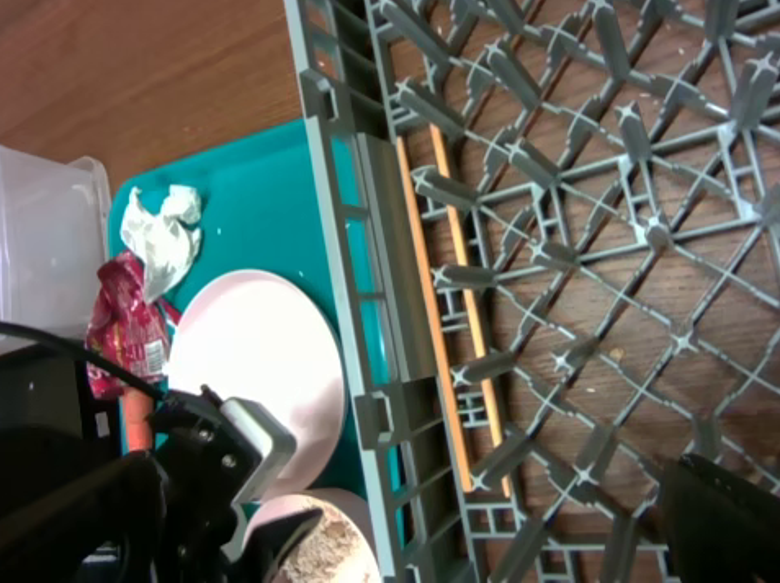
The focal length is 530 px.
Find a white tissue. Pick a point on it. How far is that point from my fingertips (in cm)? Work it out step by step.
Where the fingertips would meet: pixel (411, 481), depth ≈ 9.5 cm
White tissue: pixel (161, 240), depth ≈ 46.3 cm
Ahead = object depth − fingertip depth = 46.3 − 9.5 = 36.8 cm
Right of the fingertips ≈ -22.0 cm
Down from the fingertips ≈ -7.5 cm
Distance = √(ahead² + right² + down²) = √(36.8² + (-22.0)² + (-7.5)²) = 43.5 cm
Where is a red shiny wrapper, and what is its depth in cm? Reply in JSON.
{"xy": [128, 337], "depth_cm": 49.5}
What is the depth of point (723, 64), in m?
0.28
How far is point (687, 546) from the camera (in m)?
0.09
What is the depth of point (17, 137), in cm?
63.1
